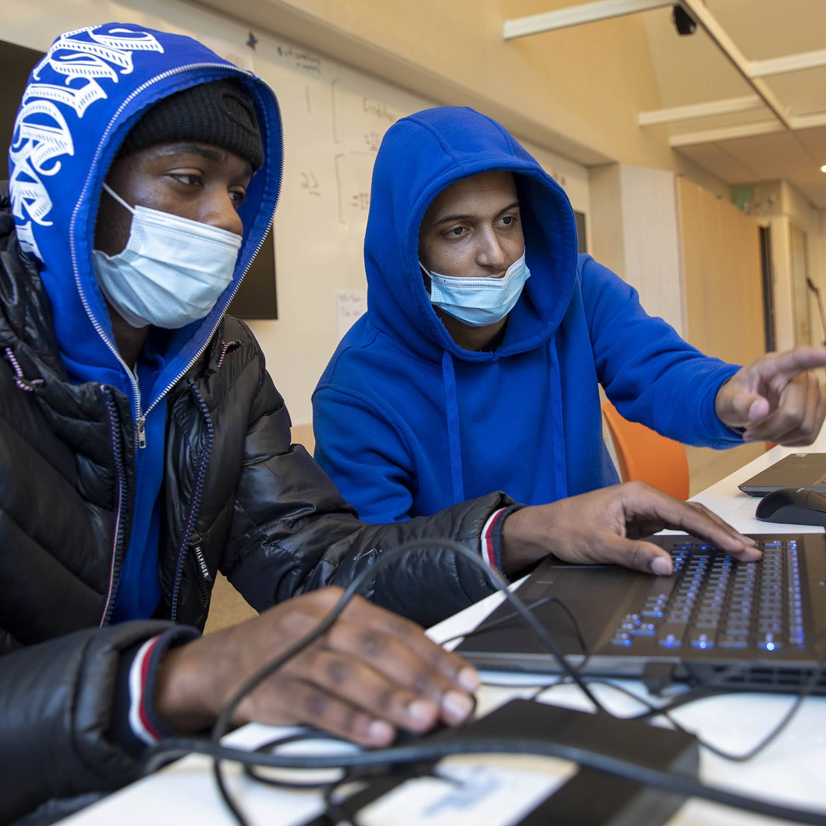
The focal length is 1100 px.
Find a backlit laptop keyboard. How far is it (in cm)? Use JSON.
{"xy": [725, 602], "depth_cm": 78.2}
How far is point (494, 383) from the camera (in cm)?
149.6
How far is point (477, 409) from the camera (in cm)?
147.6
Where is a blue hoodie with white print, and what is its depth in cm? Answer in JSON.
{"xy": [69, 211], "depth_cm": 102.1}
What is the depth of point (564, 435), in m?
1.532
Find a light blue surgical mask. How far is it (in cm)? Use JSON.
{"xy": [167, 269], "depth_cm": 110.3}
